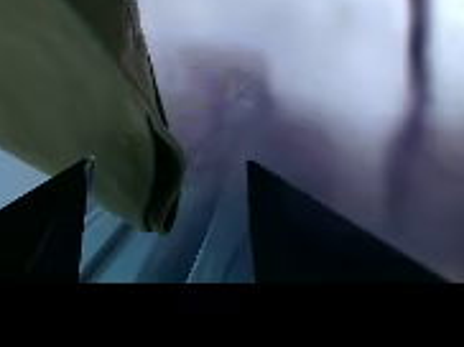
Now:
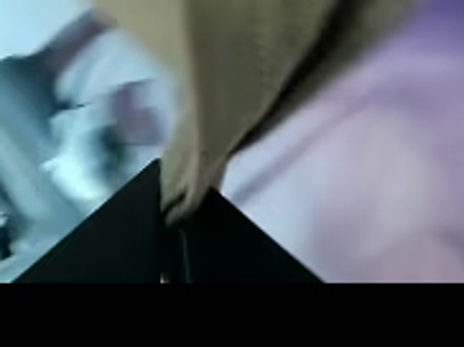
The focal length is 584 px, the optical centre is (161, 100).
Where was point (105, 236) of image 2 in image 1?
on the gripper
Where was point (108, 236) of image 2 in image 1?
on the gripper
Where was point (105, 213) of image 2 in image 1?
on the gripper
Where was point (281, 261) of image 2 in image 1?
on the gripper
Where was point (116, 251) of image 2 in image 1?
on the gripper
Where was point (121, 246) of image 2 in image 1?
on the gripper
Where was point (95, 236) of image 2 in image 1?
on the gripper
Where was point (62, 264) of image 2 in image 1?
on the gripper
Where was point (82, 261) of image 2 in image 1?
on the gripper
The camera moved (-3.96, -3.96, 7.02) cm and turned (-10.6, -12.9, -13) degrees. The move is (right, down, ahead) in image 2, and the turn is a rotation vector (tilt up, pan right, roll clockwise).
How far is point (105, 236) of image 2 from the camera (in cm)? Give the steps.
In image 1: it moves with the camera, so can't triangulate
Depth by eye ≈ 11.6 cm
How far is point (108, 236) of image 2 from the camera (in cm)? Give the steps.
In image 1: it moves with the camera, so can't triangulate
Depth by eye ≈ 11.6 cm
